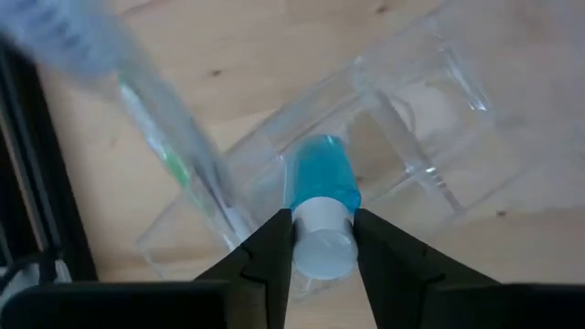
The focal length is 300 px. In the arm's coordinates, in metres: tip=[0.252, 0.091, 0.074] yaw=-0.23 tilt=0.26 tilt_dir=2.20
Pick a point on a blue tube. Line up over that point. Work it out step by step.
Blue tube: at (322, 186)
Spot straight below the gripper: (322, 219)
Offset right in the image: about -0.001 m
Offset up in the image: about 0.011 m
Image right, in the arm's axes = (cos(yaw), sin(yaw)) = (cos(-0.23), sin(-0.23)) = (0.974, -0.228)
Image up, in the arm's axes = (-sin(yaw), cos(yaw)) = (0.228, 0.974)
Move = offset right * image right + offset up * image up = -0.001 * (0.974, -0.228) + 0.011 * (0.228, 0.974) = (0.002, 0.011) m
Target = tip + move = (0.252, 0.091) + (0.002, 0.011) = (0.254, 0.102) m
Length of the move = sqrt(0.002^2 + 0.011^2) = 0.011 m
Lined up before the move (within 0.02 m)? 0.011 < 0.02, so yes
